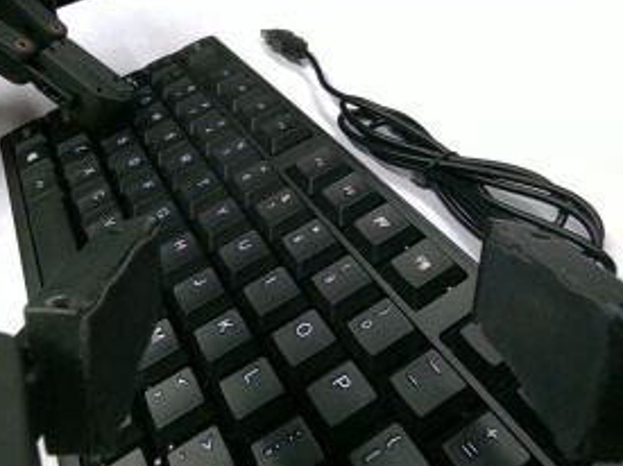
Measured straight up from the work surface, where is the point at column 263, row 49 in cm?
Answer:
0.0 centimeters
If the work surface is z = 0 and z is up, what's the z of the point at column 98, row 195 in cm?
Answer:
1.8 centimeters
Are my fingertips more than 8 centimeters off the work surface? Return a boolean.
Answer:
false
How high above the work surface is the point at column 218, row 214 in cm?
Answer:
2.0 centimeters
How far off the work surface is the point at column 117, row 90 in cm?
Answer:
3.4 centimeters
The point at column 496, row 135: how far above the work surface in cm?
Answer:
0.0 centimeters
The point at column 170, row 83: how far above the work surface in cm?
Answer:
2.0 centimeters
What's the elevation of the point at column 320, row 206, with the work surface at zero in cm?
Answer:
1.8 centimeters
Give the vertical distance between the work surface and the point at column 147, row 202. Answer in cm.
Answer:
1.9 centimeters
